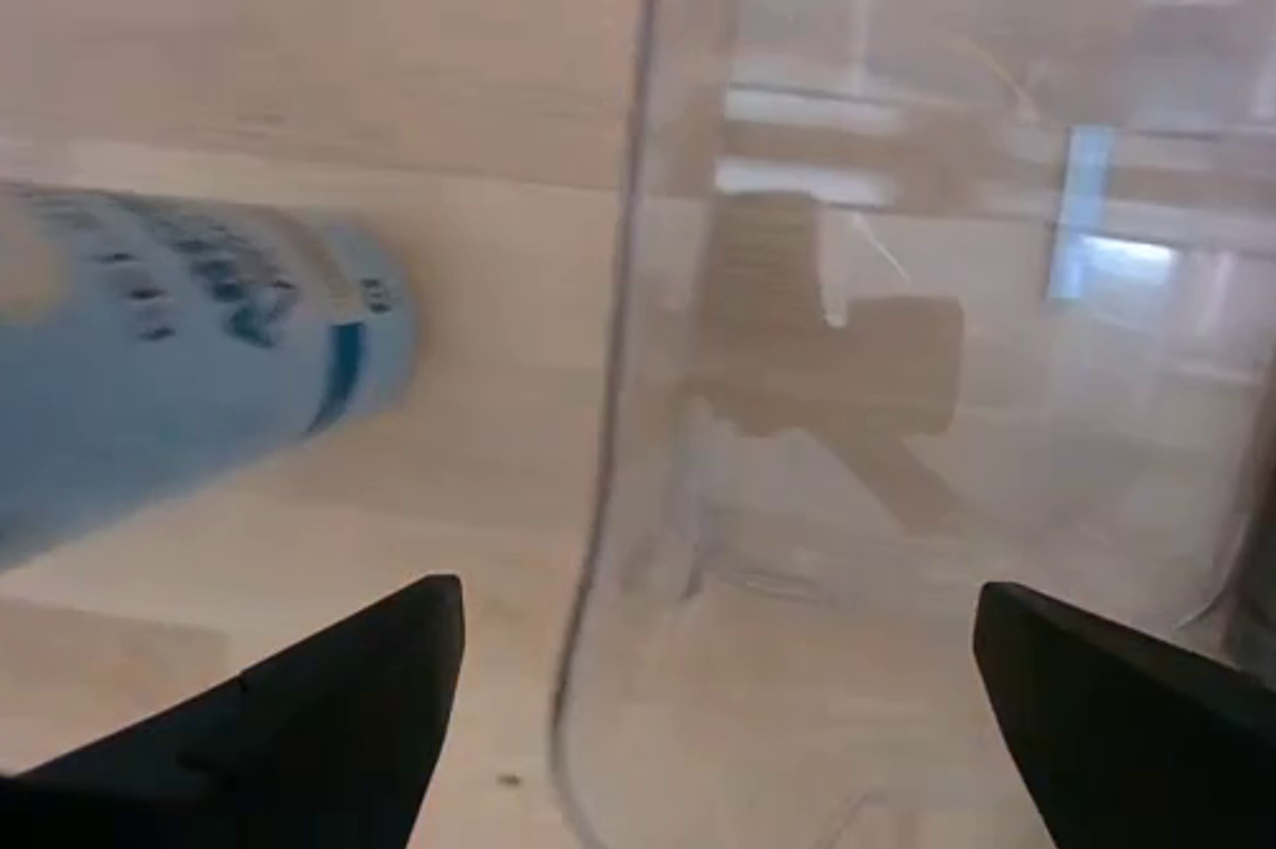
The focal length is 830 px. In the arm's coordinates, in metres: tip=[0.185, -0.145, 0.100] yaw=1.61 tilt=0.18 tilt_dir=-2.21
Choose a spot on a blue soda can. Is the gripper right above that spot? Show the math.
Blue soda can: pixel (97, 341)
Where the gripper would land: (746, 433)
Gap right in the image ≈ -0.084 m
Gap up in the image ≈ 0.034 m
Image right, in the arm's axes = (cos(yaw), sin(yaw)) = (cos(1.61), sin(1.61)) = (-0.039, 0.999)
Image up, in the arm's axes = (-sin(yaw), cos(yaw)) = (-0.999, -0.039)
Move = gap right * image right + gap up * image up = -0.084 * (-0.039, 0.999) + 0.034 * (-0.999, -0.039) = (-0.031, -0.085) m
Goal = tip + move = (0.185, -0.145) + (-0.031, -0.085) = (0.154, -0.230) m
Distance to move = sqrt((-0.031)^2 + (-0.085)^2) = 0.090 m
Lined up (within 0.02 m)? 0.090 >= 0.02, so no
